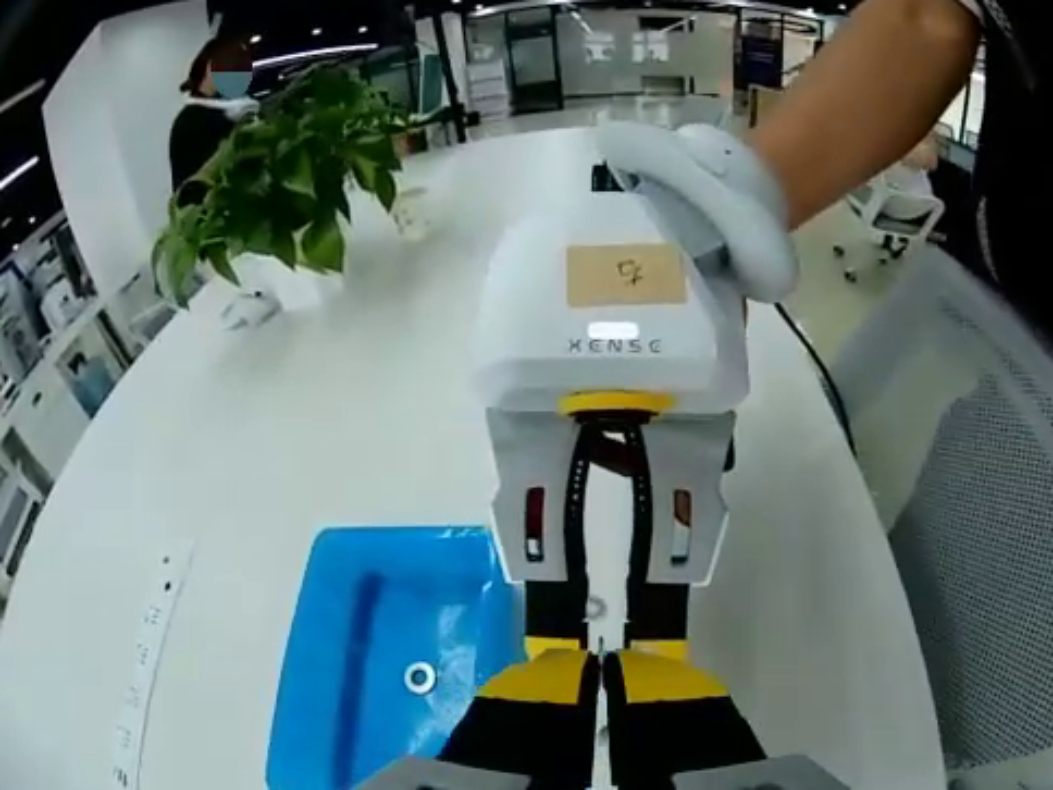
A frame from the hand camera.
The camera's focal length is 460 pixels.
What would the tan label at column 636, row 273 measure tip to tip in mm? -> 25 millimeters
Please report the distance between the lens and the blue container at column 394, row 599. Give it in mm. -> 262 millimeters
